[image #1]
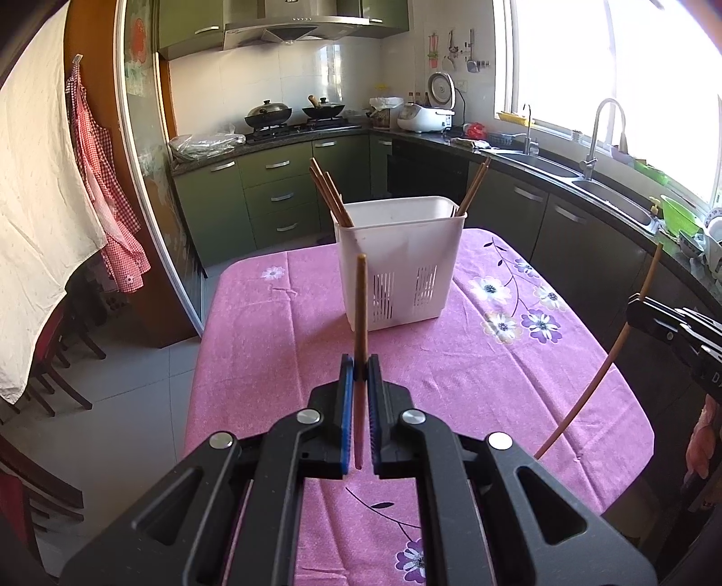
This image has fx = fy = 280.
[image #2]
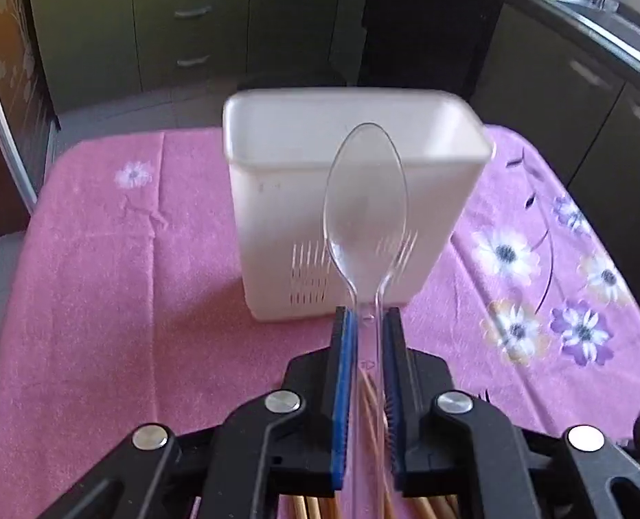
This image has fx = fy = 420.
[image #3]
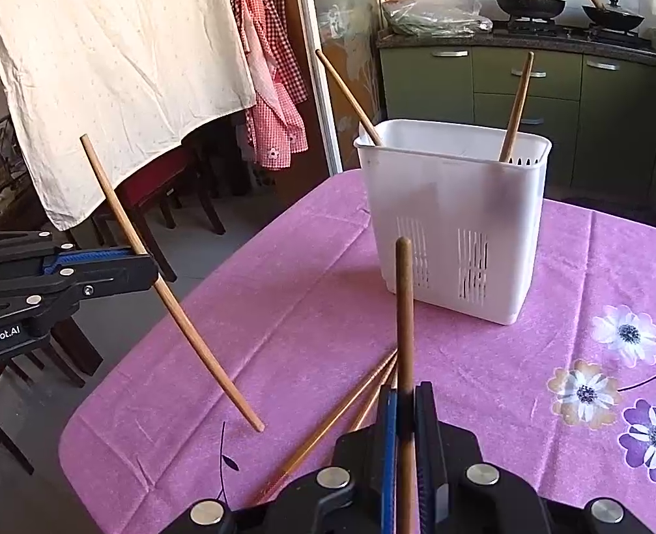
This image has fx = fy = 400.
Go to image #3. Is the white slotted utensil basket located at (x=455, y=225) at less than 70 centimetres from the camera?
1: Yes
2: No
1

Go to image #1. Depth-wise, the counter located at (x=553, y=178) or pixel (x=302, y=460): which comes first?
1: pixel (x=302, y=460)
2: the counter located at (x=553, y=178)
1

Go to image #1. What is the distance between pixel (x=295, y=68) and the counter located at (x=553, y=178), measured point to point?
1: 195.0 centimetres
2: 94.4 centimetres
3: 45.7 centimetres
1

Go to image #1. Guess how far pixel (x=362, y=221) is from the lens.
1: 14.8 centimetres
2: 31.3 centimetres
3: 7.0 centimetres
2

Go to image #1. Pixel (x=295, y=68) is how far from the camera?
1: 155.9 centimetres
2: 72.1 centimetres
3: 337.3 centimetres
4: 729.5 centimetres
1

